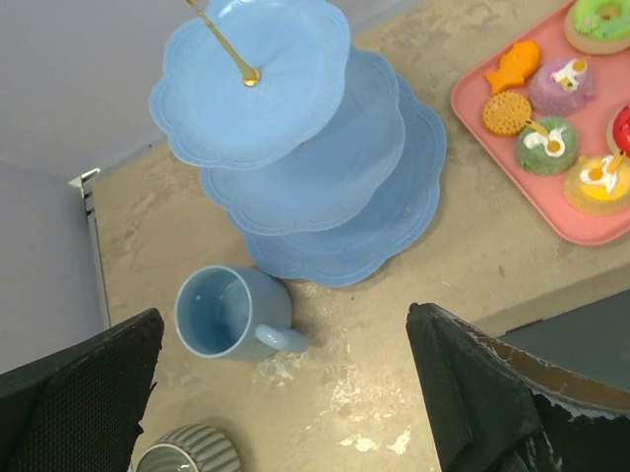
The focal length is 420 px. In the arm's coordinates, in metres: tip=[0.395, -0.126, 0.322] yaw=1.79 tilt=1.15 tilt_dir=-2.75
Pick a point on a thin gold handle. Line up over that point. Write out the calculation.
Thin gold handle: at (251, 74)
Going straight down, the gripper lands at: (414, 345)
Error right in the image ≈ -0.073 m
Error up in the image ≈ 0.181 m
Image right, in the arm's axes = (cos(yaw), sin(yaw)) = (cos(1.79), sin(1.79)) = (-0.217, 0.976)
Image up, in the arm's axes = (-sin(yaw), cos(yaw)) = (-0.976, -0.217)
Move = error right × image right + error up × image up = -0.073 × (-0.217, 0.976) + 0.181 × (-0.976, -0.217) = (-0.161, -0.111) m
Goal = tip + move = (0.395, -0.126) + (-0.161, -0.111) = (0.234, -0.237) m
Length of the move = √((-0.161)² + (-0.111)²) = 0.196 m
Lined up before the move (within 0.02 m)? 0.196 ≥ 0.02, so no
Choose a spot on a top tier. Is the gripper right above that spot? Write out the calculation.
Top tier: at (233, 125)
Going straight down, the gripper lands at: (414, 345)
Error right in the image ≈ -0.089 m
Error up in the image ≈ 0.147 m
Image right, in the arm's axes = (cos(yaw), sin(yaw)) = (cos(1.79), sin(1.79)) = (-0.217, 0.976)
Image up, in the arm's axes = (-sin(yaw), cos(yaw)) = (-0.976, -0.217)
Move = error right × image right + error up × image up = -0.089 × (-0.217, 0.976) + 0.147 × (-0.976, -0.217) = (-0.124, -0.119) m
Goal = tip + move = (0.395, -0.126) + (-0.124, -0.119) = (0.271, -0.245) m
Length of the move = √((-0.124)² + (-0.119)²) = 0.172 m
Lined up (within 0.02 m)? 0.172 ≥ 0.02, so no
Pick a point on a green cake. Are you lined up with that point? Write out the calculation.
Green cake: at (546, 152)
Going straight down, the gripper lands at: (414, 345)
Error right in the image ≈ 0.137 m
Error up in the image ≈ 0.167 m
Image right, in the arm's axes = (cos(yaw), sin(yaw)) = (cos(1.79), sin(1.79)) = (-0.217, 0.976)
Image up, in the arm's axes = (-sin(yaw), cos(yaw)) = (-0.976, -0.217)
Move = error right × image right + error up × image up = 0.137 × (-0.217, 0.976) + 0.167 × (-0.976, -0.217) = (-0.193, 0.097) m
Goal = tip + move = (0.395, -0.126) + (-0.193, 0.097) = (0.202, -0.029) m
Length of the move = √((-0.193)² + 0.097²) = 0.216 m
Lined up (within 0.02 m)? 0.216 ≥ 0.02, so no
